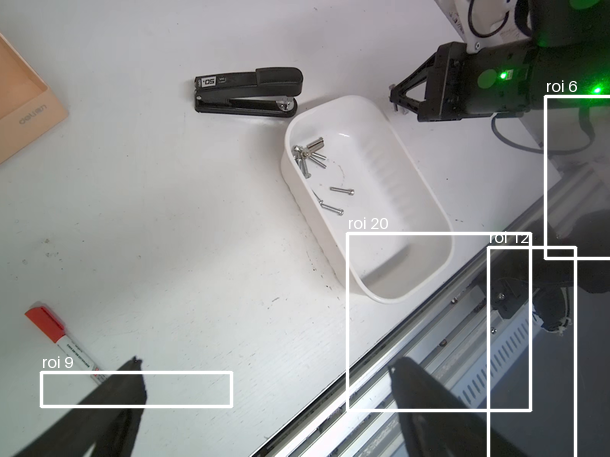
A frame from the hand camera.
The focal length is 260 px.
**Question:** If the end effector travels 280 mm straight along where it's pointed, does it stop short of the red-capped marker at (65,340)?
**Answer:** nope

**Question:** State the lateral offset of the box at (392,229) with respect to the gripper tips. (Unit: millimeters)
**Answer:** right 184 mm

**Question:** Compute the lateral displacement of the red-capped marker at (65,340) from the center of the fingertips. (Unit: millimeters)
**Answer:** left 215 mm

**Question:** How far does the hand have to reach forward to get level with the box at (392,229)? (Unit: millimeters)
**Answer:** 281 mm

